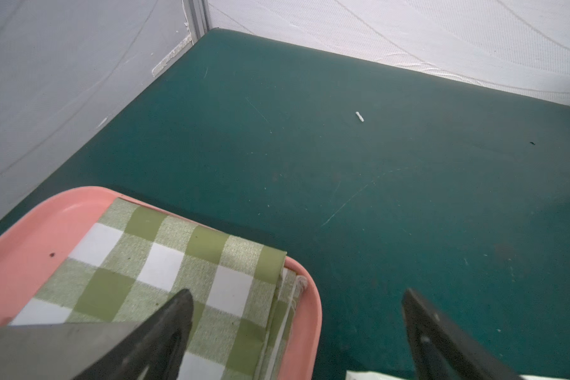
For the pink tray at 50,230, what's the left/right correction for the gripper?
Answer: 7.4 inches left to line up with the pink tray at 50,230.
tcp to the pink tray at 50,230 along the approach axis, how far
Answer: Around 2.6 inches to go.
